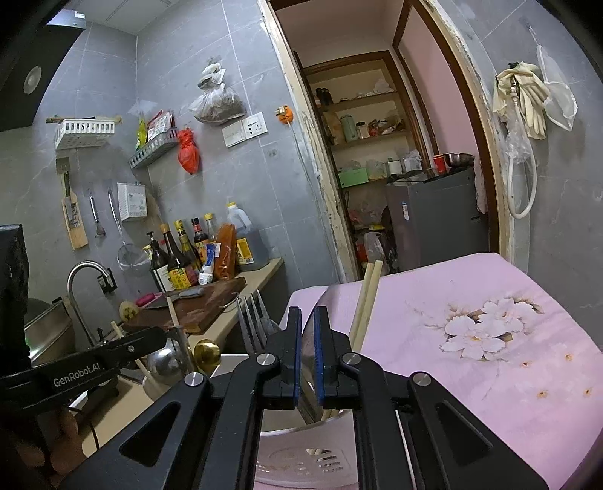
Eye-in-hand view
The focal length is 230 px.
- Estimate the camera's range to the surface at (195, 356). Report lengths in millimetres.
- 179 mm.
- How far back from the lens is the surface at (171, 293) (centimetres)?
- 72.4 cm.
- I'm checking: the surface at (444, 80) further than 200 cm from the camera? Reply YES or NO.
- NO.
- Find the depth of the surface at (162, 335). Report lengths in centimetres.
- 15.4 cm.
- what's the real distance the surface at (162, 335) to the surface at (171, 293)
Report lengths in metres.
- 0.676 m.
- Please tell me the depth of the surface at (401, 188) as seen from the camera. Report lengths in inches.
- 44.4 in.
